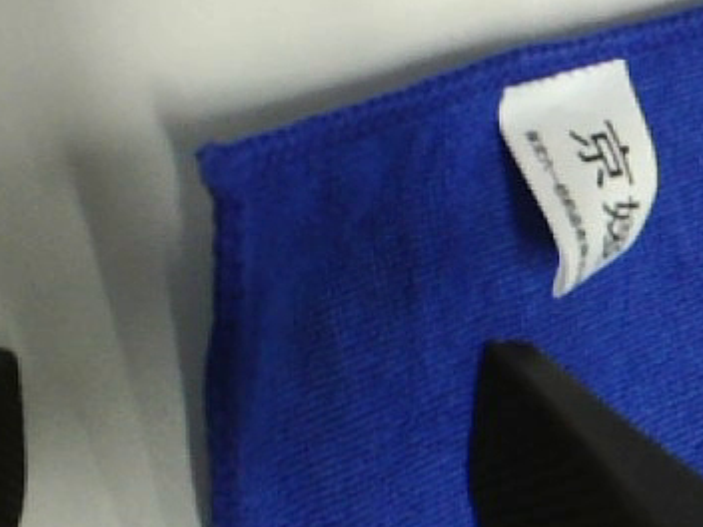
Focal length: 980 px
What's the distance from my viewpoint to the point at <578, 230>? Measure in inches. Leave out the unit. 6.0
How far away from the viewer does the tag at <580, 174> sit? Measure in inches. Leave out the unit. 6.1
What's the depth of the towel at <406, 386> in this frame? Measure in inches. Leave out the unit. 6.0
What is the depth value of the point at <484, 236>? Measure in inches. Leave out the unit. 6.1
Need depth of the point at <136, 20> from the camera. Measure in inches. Leave out the unit. 5.0
Please determine how far apart the towel at <406, 386> and the tag at <580, 174> are. Measure in inches. Leave out the unit. 1.6
From where the camera stands, is the point at <686, 114> or the point at <148, 512> closer? point at <148, 512>
what is distance of the point at <574, 190> to the camera
Measure in inches. Leave out the unit. 6.0
